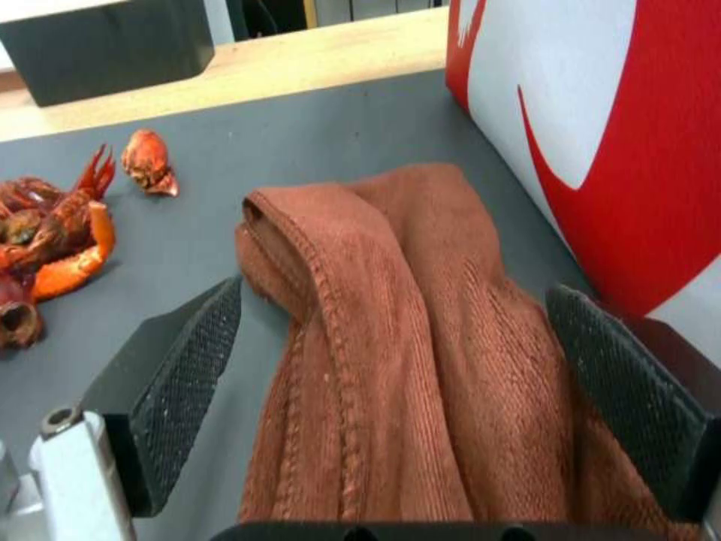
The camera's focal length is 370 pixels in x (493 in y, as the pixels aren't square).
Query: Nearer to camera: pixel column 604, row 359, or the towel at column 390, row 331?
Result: Pixel column 604, row 359
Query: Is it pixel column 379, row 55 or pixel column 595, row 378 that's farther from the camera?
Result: Pixel column 379, row 55
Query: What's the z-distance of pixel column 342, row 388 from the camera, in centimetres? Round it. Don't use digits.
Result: Eleven centimetres
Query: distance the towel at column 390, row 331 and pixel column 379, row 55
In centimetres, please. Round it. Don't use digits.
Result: Thirty-nine centimetres
